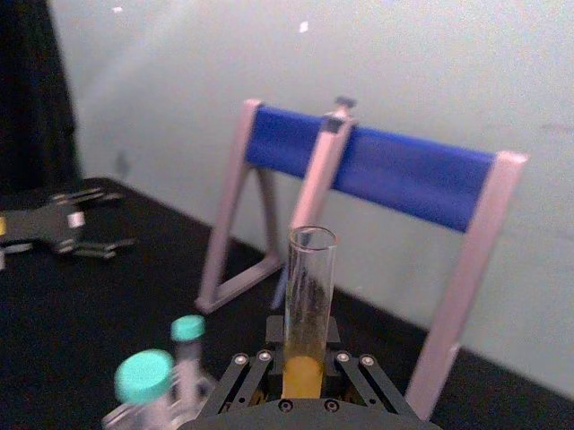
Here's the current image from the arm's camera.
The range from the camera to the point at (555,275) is 14.9 inches.
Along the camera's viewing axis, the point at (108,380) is 14.3 inches out.
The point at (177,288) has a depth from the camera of 20.1 inches.
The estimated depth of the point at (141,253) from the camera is 23.0 inches.
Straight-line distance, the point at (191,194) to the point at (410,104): 18.1 inches.
